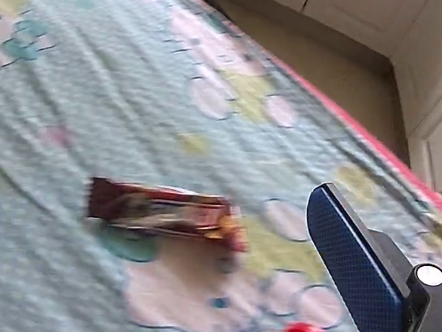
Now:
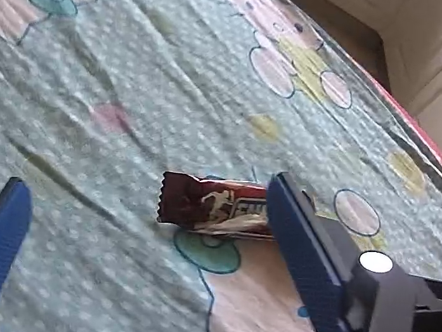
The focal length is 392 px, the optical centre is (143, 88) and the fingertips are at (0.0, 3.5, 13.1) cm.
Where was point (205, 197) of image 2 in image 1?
[121, 197]
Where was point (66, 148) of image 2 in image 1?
[18, 159]
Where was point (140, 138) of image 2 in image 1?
[78, 152]
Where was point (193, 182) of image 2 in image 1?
[110, 185]
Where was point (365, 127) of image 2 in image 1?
[309, 143]
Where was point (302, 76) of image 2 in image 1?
[242, 100]
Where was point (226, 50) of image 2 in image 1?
[164, 81]
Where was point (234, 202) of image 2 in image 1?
[149, 202]
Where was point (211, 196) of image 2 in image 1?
[127, 197]
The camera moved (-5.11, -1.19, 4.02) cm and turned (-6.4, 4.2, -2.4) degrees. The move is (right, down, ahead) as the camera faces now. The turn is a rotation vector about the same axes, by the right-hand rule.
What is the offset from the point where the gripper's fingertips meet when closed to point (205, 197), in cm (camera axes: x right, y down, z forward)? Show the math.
Match in image 1: (121, 197)
Lens distortion: small
Corrected for the turn = (121, 197) rotated by (6.4, -4.2, 2.4) degrees = (89, 150)
Parallax in x = 89 − 205 = -116 px
Pixels from centre = 89 − 143 = -54 px
Depth = (focal length × move right − pixels from centre × move ahead) / parallax = (392 × (-5.11) − (-54) × 4.02) / (-116) = (-2003.12 − (-217.08)) / (-116) = -1786.04 / (-116) = 15.4 cm
Right of the camera ≈ 2.5 cm
Down from the camera ≈ 4.4 cm
Offset = (right, down, depth) − fingertips = (2.5, 4.4, 15.4) − (0.0, 3.5, 13.1) = (2.5, 0.9, 2.3) cm
Between the fingers? no
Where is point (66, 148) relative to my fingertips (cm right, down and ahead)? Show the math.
Match in image 1: (18, 159)
Lens distortion: small
Corrected for the turn = (18, 159) rotated by (6.4, -4.2, 2.4) degrees = (-15, 110)
Parallax in x = -15 − 66 = -81 px
Pixels from centre = -15 − 143 = -158 px
Depth = (focal length × move right − pixels from centre × move ahead) / parallax = (392 × (-5.11) − (-158) × 4.02) / (-81) = (-2003.12 − (-635.16)) / (-81) = -1367.96 / (-81) = 16.9 cm
Right of the camera = (x − centre x) × depth / focal length = (66 − 143) × 16.9 / 392 = -3.3 cm
Down from the camera = (y − centre y) × depth / focal length = (148 − 88) × 16.9 / 392 = 2.6 cm
Offset = (right, down, depth) − fingertips = (-3.3, 2.6, 16.9) − (0.0, 3.5, 13.1) = (-3.3, -0.9, 3.8) cm
Between the fingers? no
